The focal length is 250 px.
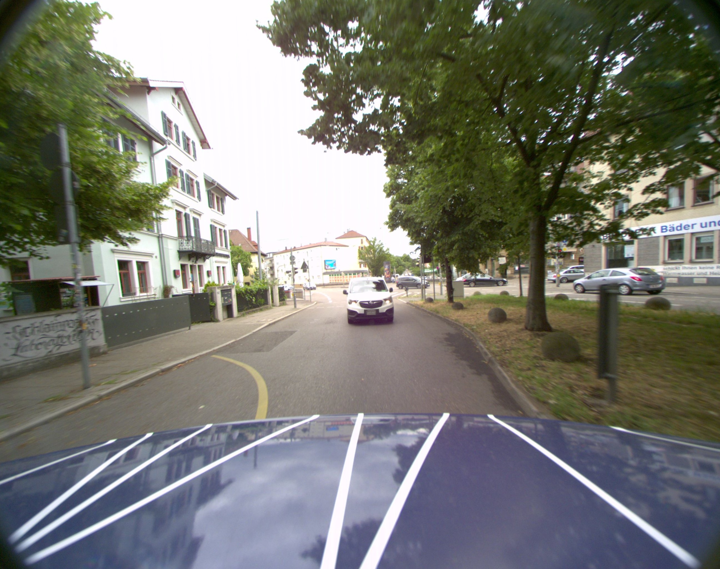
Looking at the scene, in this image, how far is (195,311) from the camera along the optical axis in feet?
36.3

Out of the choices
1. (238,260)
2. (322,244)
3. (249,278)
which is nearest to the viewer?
(238,260)

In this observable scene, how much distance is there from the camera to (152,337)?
8008 mm

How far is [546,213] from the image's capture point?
16.8 feet

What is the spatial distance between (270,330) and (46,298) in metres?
7.71

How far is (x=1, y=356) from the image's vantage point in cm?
460

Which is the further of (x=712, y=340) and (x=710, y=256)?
(x=710, y=256)

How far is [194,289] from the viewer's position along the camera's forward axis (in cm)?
1856

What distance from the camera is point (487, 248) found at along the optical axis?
9.80 metres

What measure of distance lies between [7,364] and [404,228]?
1284 centimetres

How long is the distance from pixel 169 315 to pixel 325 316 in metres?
6.57

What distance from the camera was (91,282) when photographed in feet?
34.2

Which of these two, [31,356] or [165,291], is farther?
[165,291]

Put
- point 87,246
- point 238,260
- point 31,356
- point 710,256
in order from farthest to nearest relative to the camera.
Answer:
point 238,260
point 710,256
point 87,246
point 31,356

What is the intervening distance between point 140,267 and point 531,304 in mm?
17763

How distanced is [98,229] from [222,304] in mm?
6140

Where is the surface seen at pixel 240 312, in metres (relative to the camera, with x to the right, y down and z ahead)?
(-6.54, 1.37, 13.72)

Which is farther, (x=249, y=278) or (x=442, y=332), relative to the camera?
(x=249, y=278)

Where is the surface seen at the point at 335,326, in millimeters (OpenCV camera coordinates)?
(-1034, 1571, 10272)

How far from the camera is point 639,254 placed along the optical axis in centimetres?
1733

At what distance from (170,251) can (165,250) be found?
20.9 inches

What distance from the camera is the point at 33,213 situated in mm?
5376

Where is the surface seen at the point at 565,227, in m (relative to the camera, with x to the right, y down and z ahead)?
(4.21, -1.22, 5.21)
